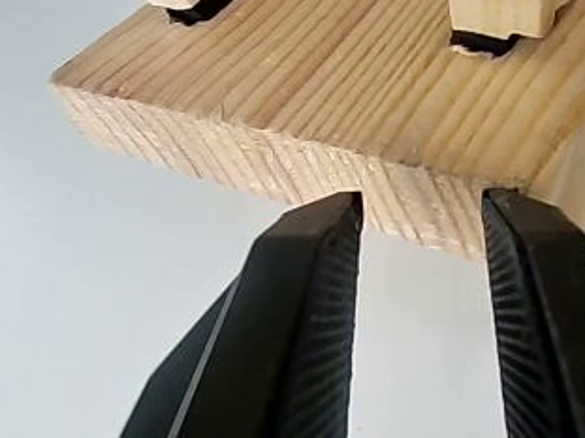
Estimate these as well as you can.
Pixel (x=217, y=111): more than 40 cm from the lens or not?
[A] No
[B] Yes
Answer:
[A]
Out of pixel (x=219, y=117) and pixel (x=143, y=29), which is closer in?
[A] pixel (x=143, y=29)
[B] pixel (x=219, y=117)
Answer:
[B]
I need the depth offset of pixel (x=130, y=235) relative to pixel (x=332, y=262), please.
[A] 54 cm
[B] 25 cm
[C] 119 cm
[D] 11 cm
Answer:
[D]
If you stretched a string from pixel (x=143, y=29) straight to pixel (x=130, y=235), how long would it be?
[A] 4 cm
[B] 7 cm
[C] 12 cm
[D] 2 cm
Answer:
[B]
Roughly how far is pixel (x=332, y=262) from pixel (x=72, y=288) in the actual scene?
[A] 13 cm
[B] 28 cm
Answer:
[A]
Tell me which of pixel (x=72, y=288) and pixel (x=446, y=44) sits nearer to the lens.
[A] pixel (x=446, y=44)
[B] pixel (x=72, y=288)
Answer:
[A]
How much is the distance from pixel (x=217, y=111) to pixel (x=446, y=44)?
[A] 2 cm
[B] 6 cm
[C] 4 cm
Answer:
[B]
